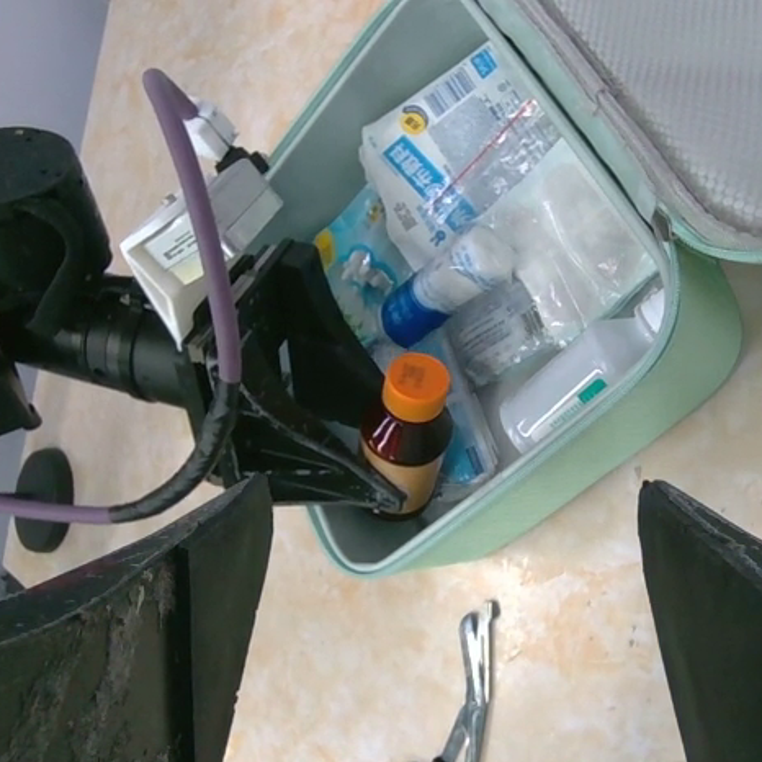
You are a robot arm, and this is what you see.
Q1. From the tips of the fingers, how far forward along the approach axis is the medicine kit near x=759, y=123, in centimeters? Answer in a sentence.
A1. Ignoring sideways offset, the medicine kit near x=759, y=123 is ahead of the fingertips along the approach axis by 15.9 centimeters.

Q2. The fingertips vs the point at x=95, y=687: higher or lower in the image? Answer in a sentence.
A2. In the image, the fingertips appear higher than the point at x=95, y=687.

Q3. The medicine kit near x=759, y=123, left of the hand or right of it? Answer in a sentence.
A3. The lateral correction needed for the medicine kit near x=759, y=123 is to the right.

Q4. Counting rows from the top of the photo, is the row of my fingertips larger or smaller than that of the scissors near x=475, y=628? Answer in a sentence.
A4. The row number is smaller for the fingertips.

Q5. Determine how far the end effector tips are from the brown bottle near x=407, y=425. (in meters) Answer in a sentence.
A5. Measured from the fingertips, the brown bottle near x=407, y=425 is 0.172 meters away.

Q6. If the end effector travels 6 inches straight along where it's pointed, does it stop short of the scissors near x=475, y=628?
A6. no

